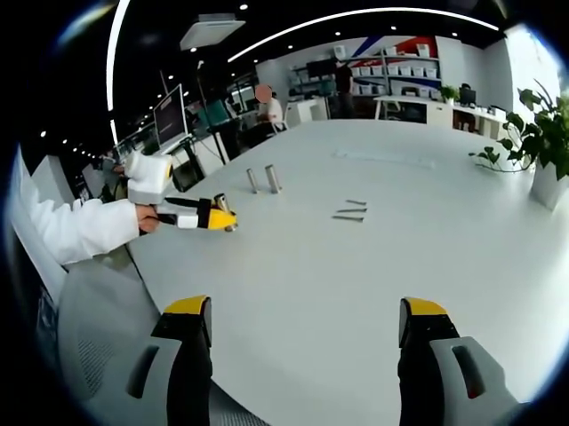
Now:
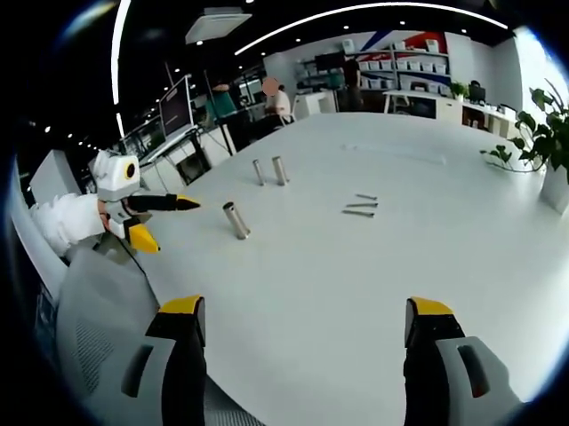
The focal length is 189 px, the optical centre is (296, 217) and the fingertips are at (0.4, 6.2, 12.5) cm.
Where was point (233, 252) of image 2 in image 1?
[229, 257]
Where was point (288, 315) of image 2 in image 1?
[284, 316]
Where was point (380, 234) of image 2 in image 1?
[371, 238]
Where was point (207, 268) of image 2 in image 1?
[204, 273]
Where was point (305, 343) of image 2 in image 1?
[301, 343]
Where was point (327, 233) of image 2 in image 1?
[319, 238]
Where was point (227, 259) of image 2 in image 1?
[223, 264]
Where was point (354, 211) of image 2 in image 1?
[345, 216]
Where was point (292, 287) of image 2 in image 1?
[286, 290]
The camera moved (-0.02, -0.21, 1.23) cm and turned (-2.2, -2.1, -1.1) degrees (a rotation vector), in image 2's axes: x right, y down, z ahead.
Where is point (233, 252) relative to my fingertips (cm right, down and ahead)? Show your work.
Same point in image 1: (229, 257)
Lens distortion: small
Without the rotation = (229, 257) rotated by (2.2, 2.1, 1.1) degrees = (236, 248)
Disparity in y = 248 - 252 = -4 px, too small to triangulate
Estimated depth ≈ 28.6 cm
Right of the camera ≈ -10.0 cm
Down from the camera ≈ 5.6 cm
From the fingertips = (right, down, depth) - fingertips = (-10.0, 5.6, 28.6) - (0.4, 6.2, 12.5) = (-10.4, -0.6, 16.1) cm
Between the fingers? no
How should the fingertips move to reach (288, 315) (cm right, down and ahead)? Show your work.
Same point in image 1: (284, 316)
Lens distortion: small
Without the rotation = (284, 316) rotated by (2.2, 2.1, 1.1) degrees = (289, 307)
Disparity in y = 307 - 315 = -8 px, too small to triangulate
Estimated depth ≈ 19.0 cm
Right of the camera ≈ -0.8 cm
Down from the camera ≈ 10.9 cm
From the fingertips = (right, down, depth) - fingertips = (-0.8, 10.9, 19.0) - (0.4, 6.2, 12.5) = (-1.2, 4.7, 6.5) cm
Between the fingers? no
